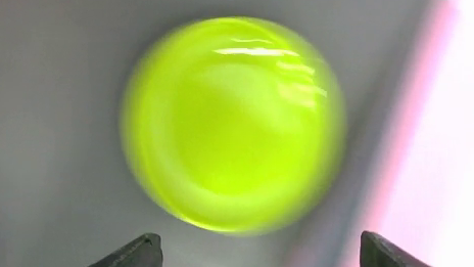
the green plate, width Answer: roughly 17.5 cm
